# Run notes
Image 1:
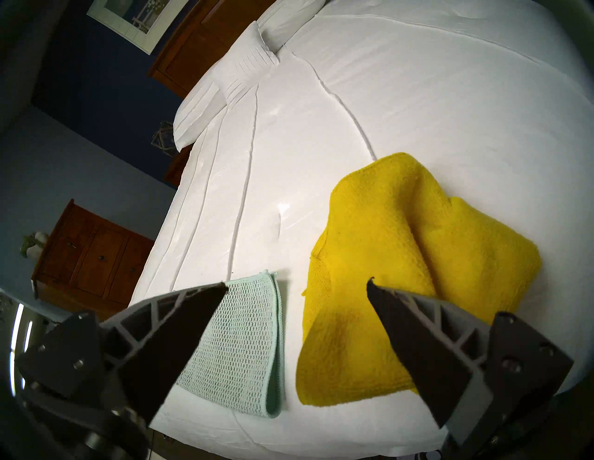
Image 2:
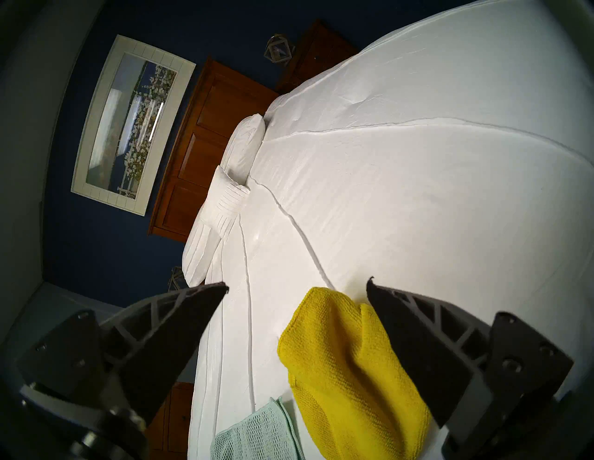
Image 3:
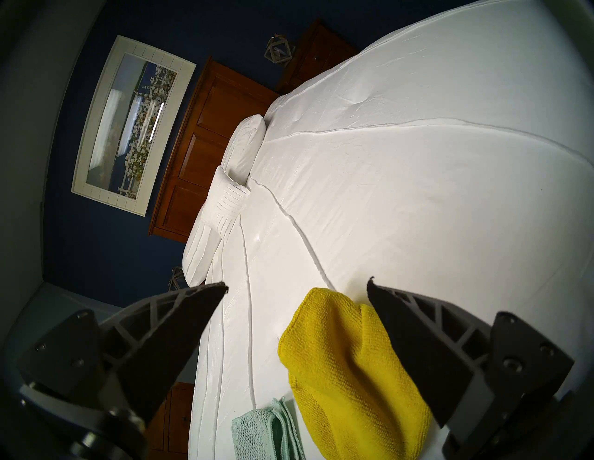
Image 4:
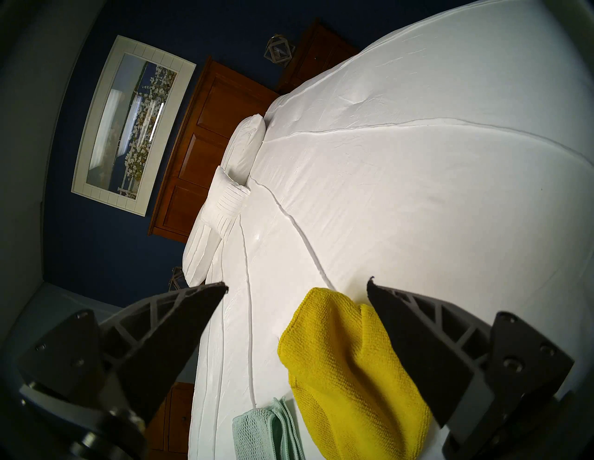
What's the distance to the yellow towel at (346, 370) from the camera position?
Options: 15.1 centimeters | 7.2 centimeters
15.1 centimeters
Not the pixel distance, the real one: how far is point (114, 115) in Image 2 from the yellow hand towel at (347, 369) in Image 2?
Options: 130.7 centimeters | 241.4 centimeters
241.4 centimeters
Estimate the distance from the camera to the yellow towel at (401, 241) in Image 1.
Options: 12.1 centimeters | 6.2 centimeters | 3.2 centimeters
12.1 centimeters
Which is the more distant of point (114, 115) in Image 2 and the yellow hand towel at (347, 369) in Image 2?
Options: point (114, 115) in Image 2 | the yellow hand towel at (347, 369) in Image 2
point (114, 115) in Image 2
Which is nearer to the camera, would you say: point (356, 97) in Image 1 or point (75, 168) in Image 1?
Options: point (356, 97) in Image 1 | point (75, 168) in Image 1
point (356, 97) in Image 1
